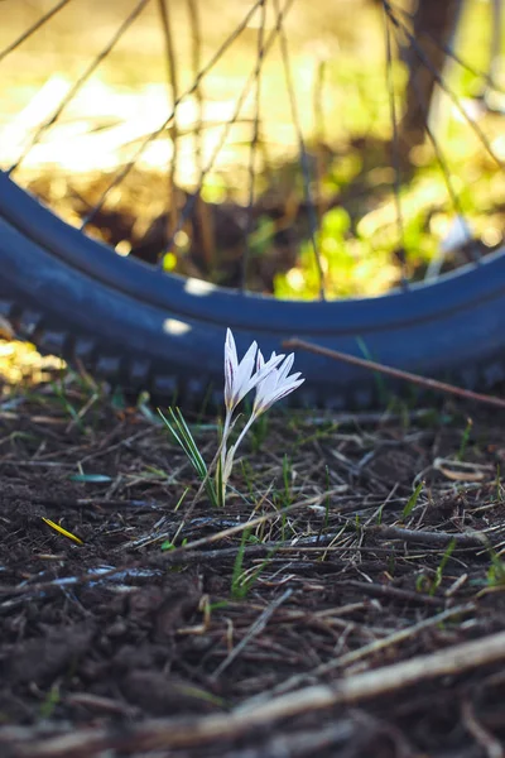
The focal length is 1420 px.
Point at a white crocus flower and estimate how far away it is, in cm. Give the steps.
Position in the image: (240, 388)
Opposite edges: (224, 485), (254, 341)
Size in the image = √((254 − 224)² + (485 − 341)²) = 147 px
Physical size ≈ 7.9 cm
Depth = focal length × physical size / size in the image = 1420 × 7.9 / 147 = 76.3 cm
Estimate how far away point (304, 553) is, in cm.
76.4
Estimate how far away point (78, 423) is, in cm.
93.0
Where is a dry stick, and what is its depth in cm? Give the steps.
Position in the image: (428, 536)
Opposite edges: (368, 531), (486, 541)
Size in the image = √((486 − 368)² + (541 − 531)²) = 118 px
Physical size ≈ 6.4 cm
Depth = focal length × physical size / size in the image = 1420 × 6.4 / 118 = 77.0 cm
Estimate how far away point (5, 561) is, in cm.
74.2
